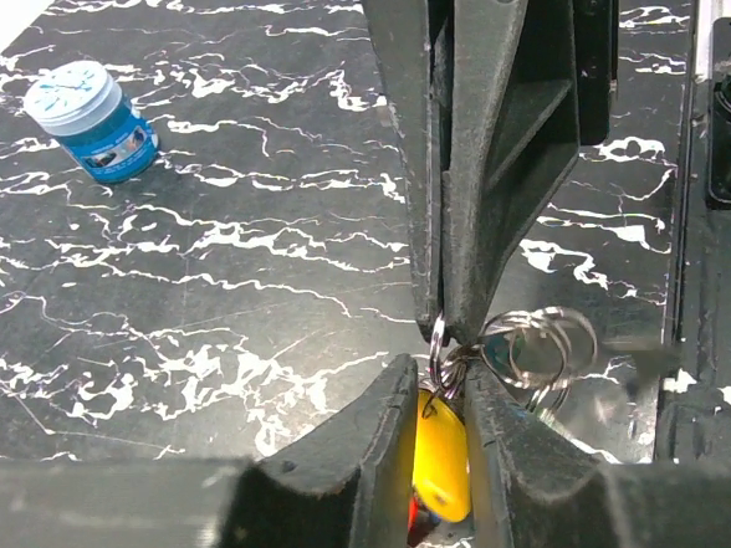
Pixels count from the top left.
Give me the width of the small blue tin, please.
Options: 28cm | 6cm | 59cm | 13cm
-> 6cm
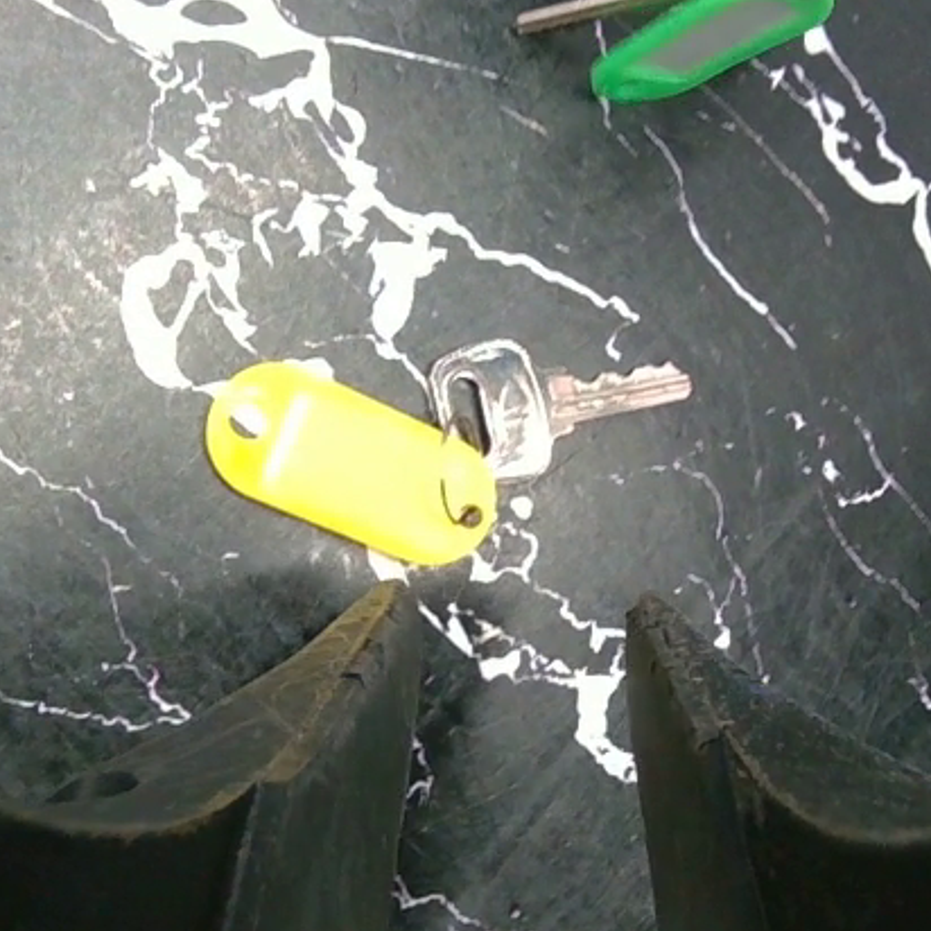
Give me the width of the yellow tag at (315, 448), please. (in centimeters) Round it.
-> 2cm
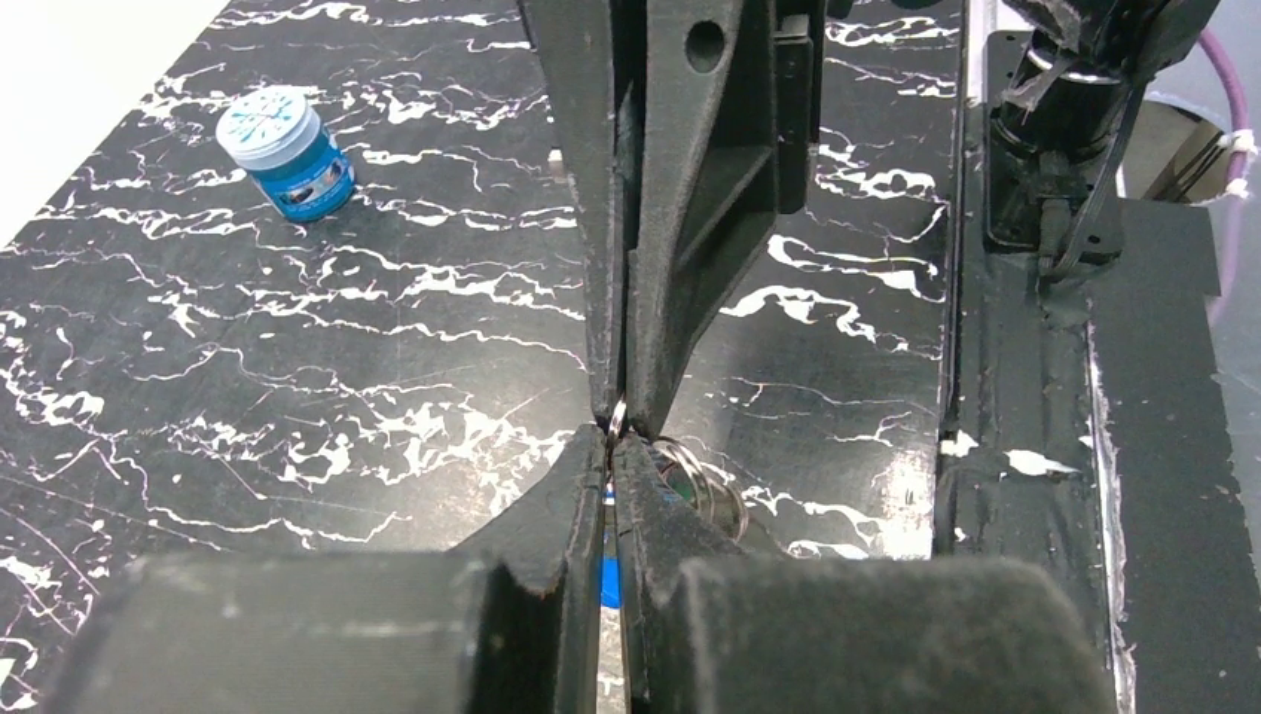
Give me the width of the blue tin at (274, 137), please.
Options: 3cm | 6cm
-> 6cm
